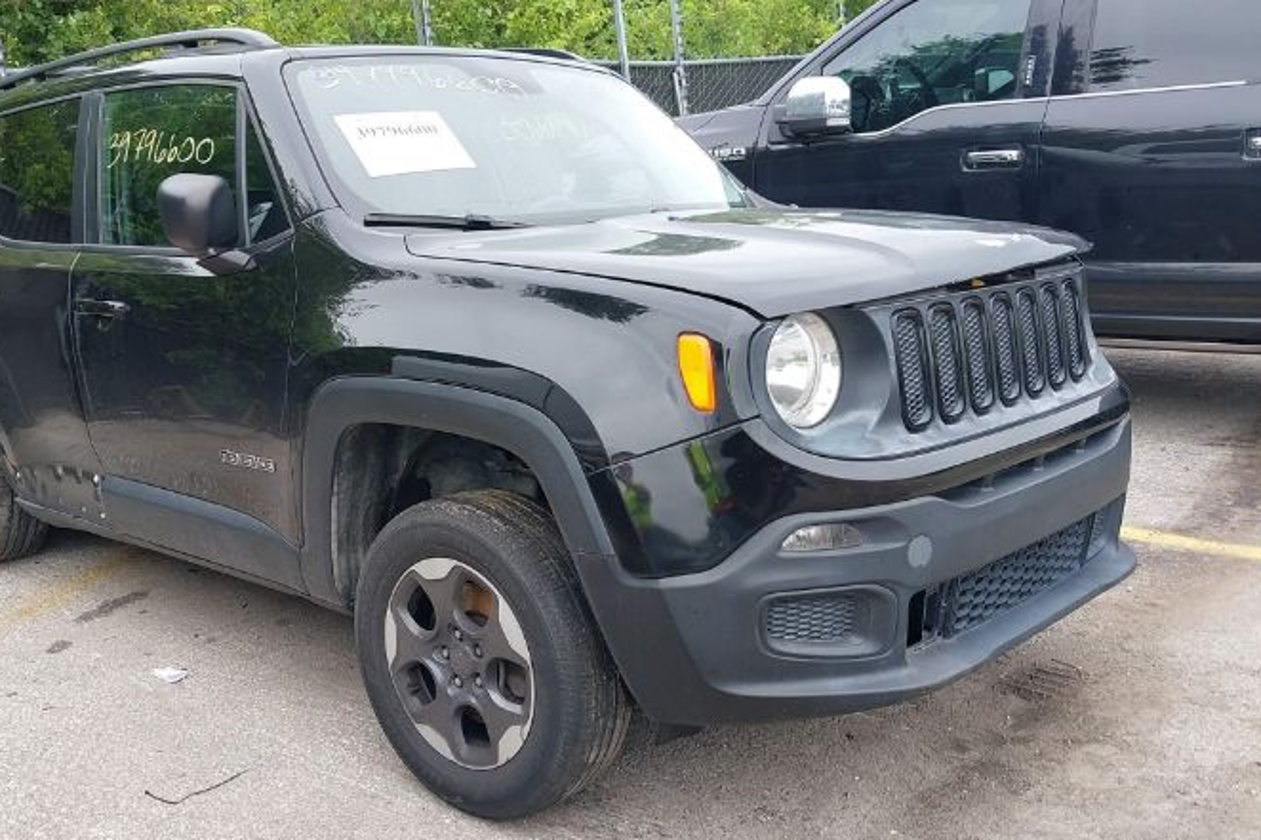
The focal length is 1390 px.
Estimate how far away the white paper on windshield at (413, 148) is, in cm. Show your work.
Edge pixels: (334, 117), (475, 165)
True span ≈ 39.1 cm
Span in pixels = sqrt((475 - 334)^2 + (165 - 117)^2) = 149 px
Depth = focal length * true span / span in pixels = 1390 * 39.1 / 149 = 364.8 cm
